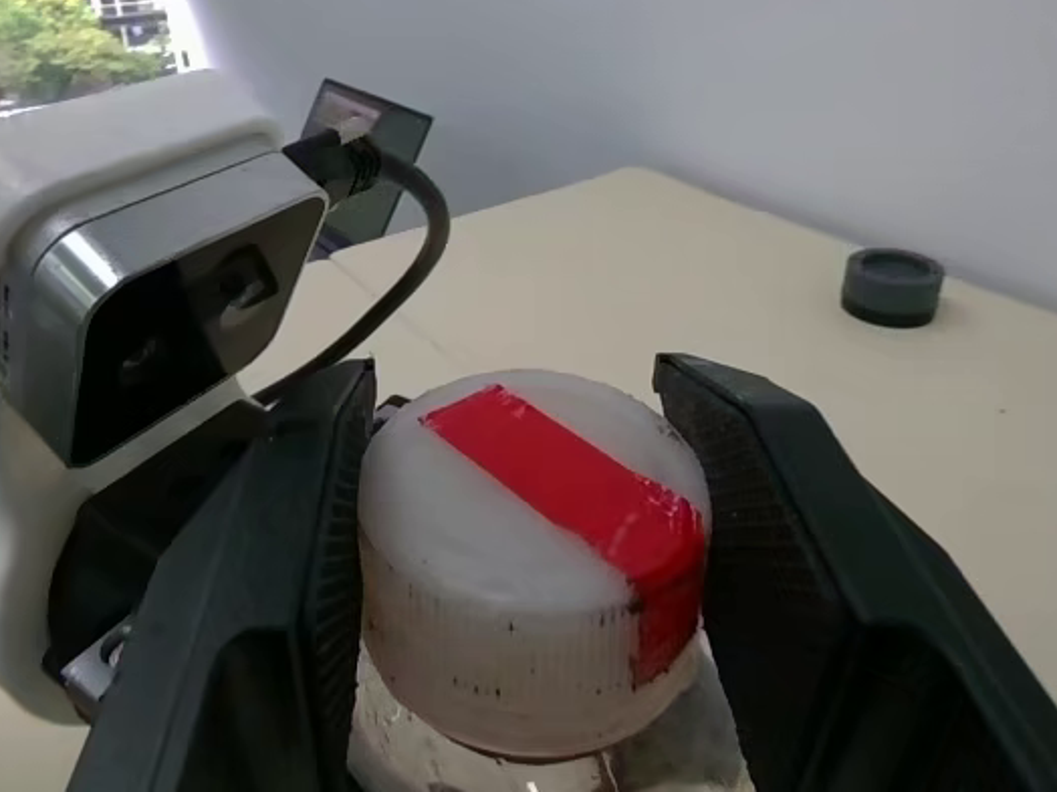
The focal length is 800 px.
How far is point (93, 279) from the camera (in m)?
0.10
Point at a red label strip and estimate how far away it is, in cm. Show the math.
Pixel: (632, 518)
Endpoints: (492, 386), (695, 632)
Size in pixels = √((695 − 492)² + (632 − 386)²) = 319 px
True size ≈ 3.3 cm
Depth = focal length × true size / size in pixels = 800 × 3.3 / 319 = 8.3 cm
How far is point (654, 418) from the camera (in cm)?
8.9
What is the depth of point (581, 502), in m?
0.08
